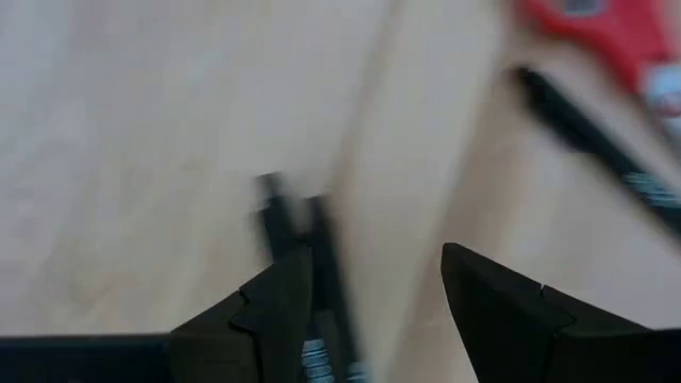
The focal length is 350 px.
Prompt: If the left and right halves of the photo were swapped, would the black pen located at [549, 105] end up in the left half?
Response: yes

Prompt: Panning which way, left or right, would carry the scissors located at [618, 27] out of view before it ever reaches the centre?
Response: left

